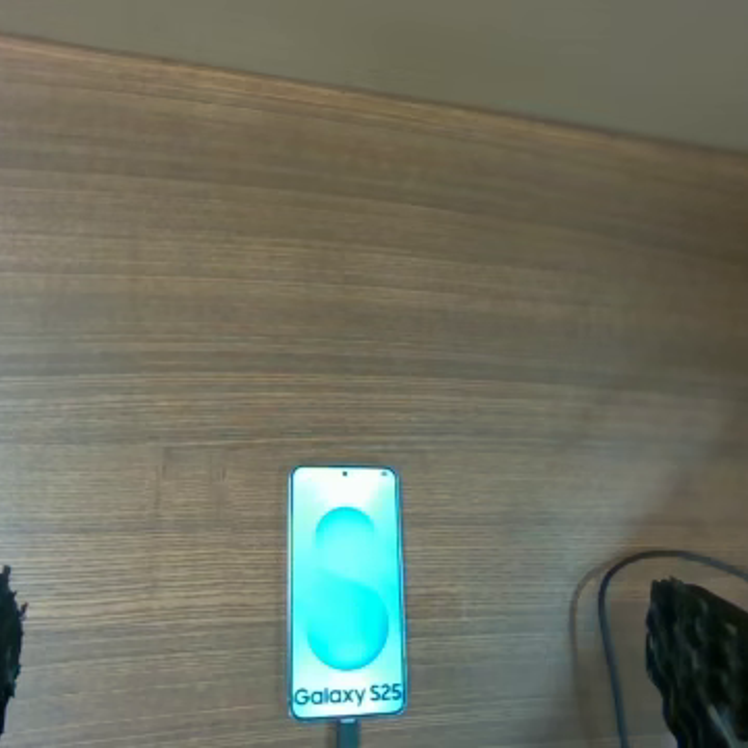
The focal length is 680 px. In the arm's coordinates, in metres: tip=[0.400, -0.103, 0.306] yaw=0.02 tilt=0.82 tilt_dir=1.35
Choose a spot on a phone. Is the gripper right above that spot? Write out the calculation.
Phone: at (348, 559)
Going straight down, the gripper lands at: (204, 606)
Gap right in the picture ~ 0.084 m
Gap up in the picture ~ 0.028 m
Picture right, in the arm's axes = (cos(yaw), sin(yaw)) = (cos(0.02), sin(0.02)) = (1.000, 0.020)
Picture up, in the arm's axes = (-sin(yaw), cos(yaw)) = (-0.020, 1.000)
Move = gap right * picture right + gap up * picture up = 0.084 * (1.000, 0.020) + 0.028 * (-0.020, 1.000) = (0.083, 0.030) m
Goal = tip + move = (0.400, -0.103) + (0.083, 0.030) = (0.483, -0.073) m
Distance to move = sqrt(0.083**2 + 0.030**2) = 0.088 m
Lined up (within 0.02 m)? 0.088 >= 0.02, so no
